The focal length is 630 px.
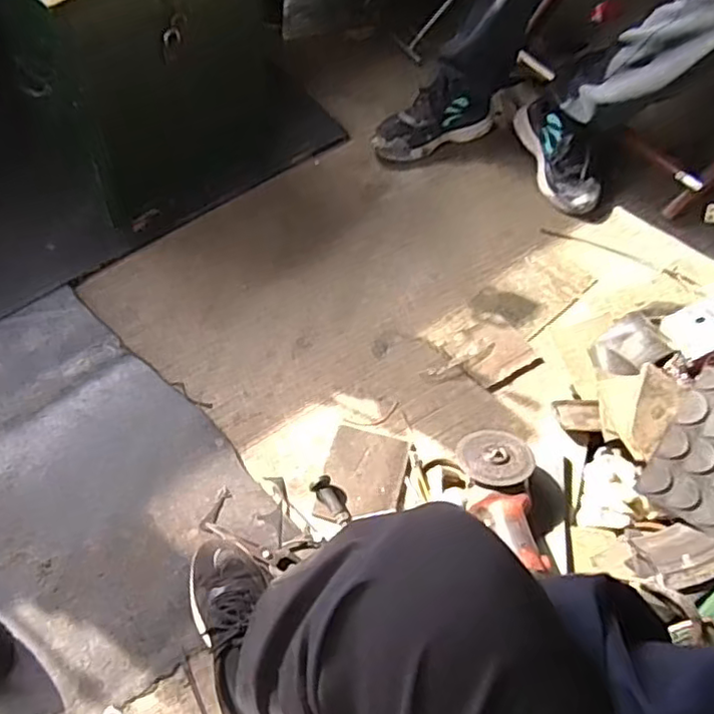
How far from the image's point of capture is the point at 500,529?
0.77 metres

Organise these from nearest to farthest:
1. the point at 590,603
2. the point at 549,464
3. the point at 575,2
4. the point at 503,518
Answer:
1. the point at 590,603
2. the point at 503,518
3. the point at 549,464
4. the point at 575,2

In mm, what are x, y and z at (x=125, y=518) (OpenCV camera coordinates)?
(-296, 208, 756)

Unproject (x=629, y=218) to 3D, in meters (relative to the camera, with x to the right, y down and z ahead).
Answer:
(0.440, -0.221, 1.175)

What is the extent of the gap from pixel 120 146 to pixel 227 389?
395mm

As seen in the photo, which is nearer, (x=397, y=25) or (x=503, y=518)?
(x=503, y=518)

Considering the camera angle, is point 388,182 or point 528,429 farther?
point 388,182

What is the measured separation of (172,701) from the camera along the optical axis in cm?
65.7

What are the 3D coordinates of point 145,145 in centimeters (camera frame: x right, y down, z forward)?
(-32.9, -31.9, 97.4)

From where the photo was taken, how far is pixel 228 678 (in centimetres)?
60.2

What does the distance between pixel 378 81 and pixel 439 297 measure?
480 millimetres

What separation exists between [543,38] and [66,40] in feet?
2.84

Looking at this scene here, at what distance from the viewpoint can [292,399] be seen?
0.92 meters

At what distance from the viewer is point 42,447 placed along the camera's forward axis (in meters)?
0.80

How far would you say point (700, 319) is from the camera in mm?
1026

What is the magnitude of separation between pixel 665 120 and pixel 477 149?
0.940 feet

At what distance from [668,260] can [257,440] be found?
73.4 cm

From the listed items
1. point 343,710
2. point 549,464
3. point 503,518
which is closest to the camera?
point 343,710

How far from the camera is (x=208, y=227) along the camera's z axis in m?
1.09

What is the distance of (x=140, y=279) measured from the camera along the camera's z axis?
99.7 centimetres

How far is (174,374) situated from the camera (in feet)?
2.97

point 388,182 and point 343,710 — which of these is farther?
point 388,182

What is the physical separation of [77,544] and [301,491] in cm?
29.6
